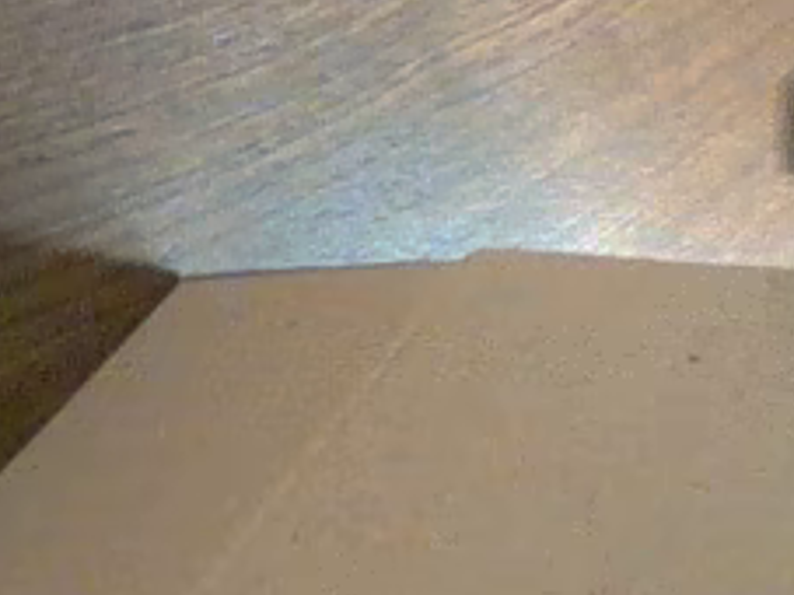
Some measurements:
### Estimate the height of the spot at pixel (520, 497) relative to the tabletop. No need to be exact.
13cm

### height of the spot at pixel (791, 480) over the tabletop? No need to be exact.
17cm

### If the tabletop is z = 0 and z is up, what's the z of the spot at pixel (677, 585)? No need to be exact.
16cm

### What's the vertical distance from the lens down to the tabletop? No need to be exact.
24cm

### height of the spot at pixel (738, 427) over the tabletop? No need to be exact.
16cm

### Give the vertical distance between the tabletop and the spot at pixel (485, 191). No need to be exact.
0cm

